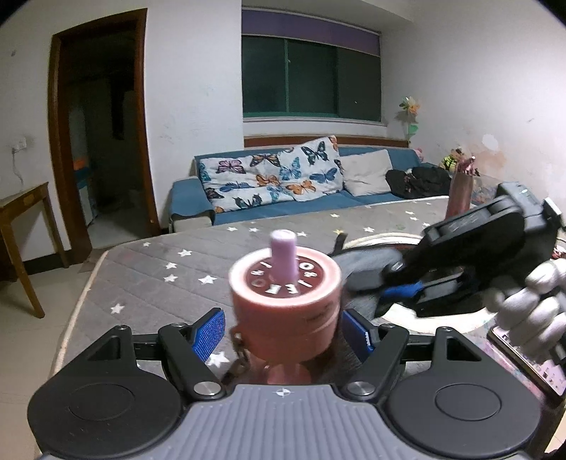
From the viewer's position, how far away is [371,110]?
2853 millimetres

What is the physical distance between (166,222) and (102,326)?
1.828 meters

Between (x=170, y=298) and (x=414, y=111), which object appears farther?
(x=414, y=111)

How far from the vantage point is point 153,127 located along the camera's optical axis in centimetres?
162.8

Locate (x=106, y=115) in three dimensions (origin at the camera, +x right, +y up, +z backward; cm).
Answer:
(-262.7, 198.6, -283.0)

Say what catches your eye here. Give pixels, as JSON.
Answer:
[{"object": "pink container", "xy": [287, 300]}]

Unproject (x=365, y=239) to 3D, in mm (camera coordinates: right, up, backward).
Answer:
(167, 23, -531)

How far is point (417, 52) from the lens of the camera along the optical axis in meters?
2.021

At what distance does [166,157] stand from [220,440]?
207.5 cm

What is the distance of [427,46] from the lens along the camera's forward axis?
6.128 feet

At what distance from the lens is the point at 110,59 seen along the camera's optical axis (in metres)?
2.104

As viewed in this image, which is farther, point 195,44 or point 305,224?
point 195,44

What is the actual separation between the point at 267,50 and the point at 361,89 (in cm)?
122.9

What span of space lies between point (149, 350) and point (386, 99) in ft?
11.516

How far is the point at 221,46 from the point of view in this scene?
152.1cm

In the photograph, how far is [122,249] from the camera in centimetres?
51.1

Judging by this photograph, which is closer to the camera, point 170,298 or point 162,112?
point 170,298

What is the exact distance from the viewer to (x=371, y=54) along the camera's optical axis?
250.0 centimetres
